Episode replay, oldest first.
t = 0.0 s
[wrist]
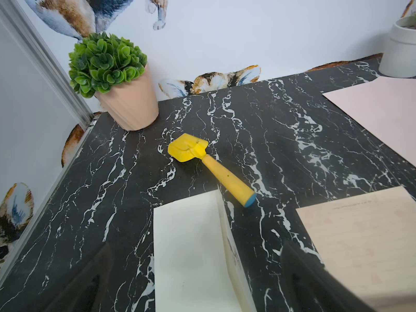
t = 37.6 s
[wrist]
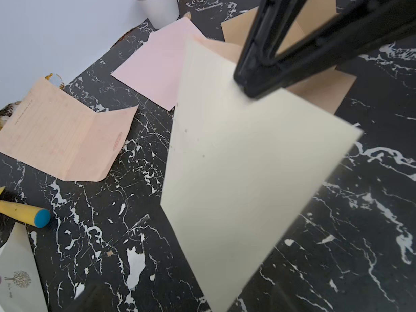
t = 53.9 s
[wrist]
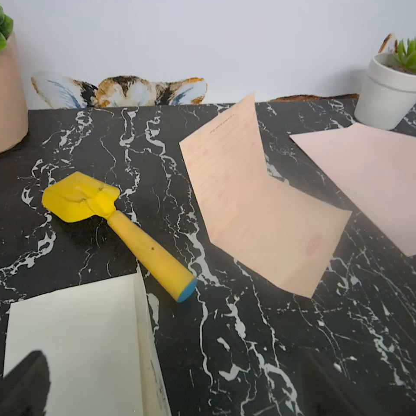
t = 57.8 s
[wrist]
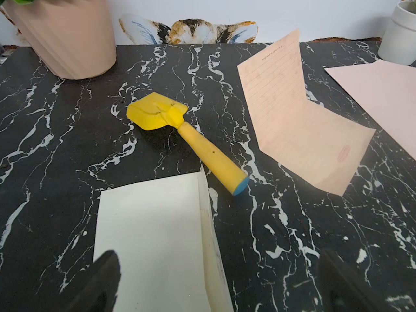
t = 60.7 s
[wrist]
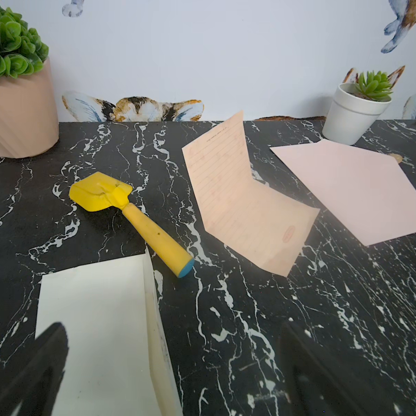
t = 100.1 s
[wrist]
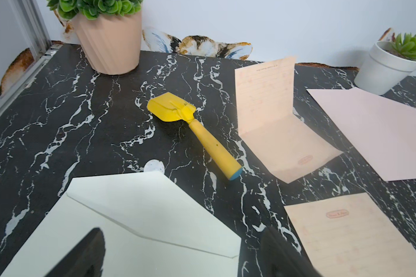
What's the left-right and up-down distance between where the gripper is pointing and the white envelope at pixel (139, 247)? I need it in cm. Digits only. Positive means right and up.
(-4.8, -11.8)
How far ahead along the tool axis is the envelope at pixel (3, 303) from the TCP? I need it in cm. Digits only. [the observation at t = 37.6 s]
8.8
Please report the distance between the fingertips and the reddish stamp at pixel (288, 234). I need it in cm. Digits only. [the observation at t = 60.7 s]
25.4
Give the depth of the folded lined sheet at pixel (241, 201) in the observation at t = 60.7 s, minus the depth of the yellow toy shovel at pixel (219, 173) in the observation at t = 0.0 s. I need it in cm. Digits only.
6.5
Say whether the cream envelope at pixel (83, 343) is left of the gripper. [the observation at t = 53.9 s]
Yes
